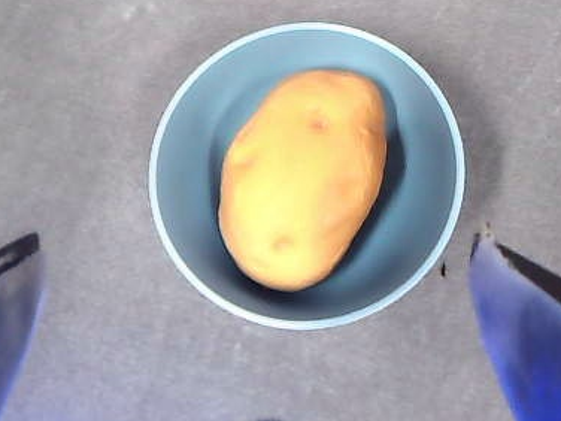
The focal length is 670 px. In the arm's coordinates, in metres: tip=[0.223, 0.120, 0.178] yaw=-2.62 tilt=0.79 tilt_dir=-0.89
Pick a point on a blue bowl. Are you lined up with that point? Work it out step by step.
Blue bowl: at (400, 242)
Spot straight below the gripper: (305, 325)
Gap right in the picture ≈ 0.039 m
Gap up in the picture ≈ 0.038 m
Picture right, in the arm's axes = (cos(yaw), sin(yaw)) = (cos(-2.62), sin(-2.62)) = (-0.867, -0.498)
Picture up, in the arm's axes = (-sin(yaw), cos(yaw)) = (0.498, -0.867)
Move = gap right × picture right + gap up × picture up = 0.039 × (-0.867, -0.498) + 0.038 × (0.498, -0.867) = (-0.015, -0.052) m
Target = tip + move = (0.223, 0.120) + (-0.015, -0.052) = (0.208, 0.068) m
Length of the move = √((-0.015)² + (-0.052)²) = 0.054 m
Lined up (within 0.02 m)? 0.054 ≥ 0.02, so no
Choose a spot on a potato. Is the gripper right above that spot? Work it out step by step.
Potato: at (303, 164)
Spot straight below the gripper: (305, 325)
Gap right in the picture ≈ 0.001 m
Gap up in the picture ≈ 0.058 m
Picture right, in the arm's axes = (cos(yaw), sin(yaw)) = (cos(-2.62), sin(-2.62)) = (-0.867, -0.498)
Picture up, in the arm's axes = (-sin(yaw), cos(yaw)) = (0.498, -0.867)
Move = gap right × picture right + gap up × picture up = 0.001 × (-0.867, -0.498) + 0.058 × (0.498, -0.867) = (0.028, -0.051) m
Target = tip + move = (0.223, 0.120) + (0.028, -0.051) = (0.251, 0.069) m
Length of the move = √(0.028² + (-0.051)²) = 0.058 m
Lined up (within 0.02 m)? 0.058 ≥ 0.02, so no
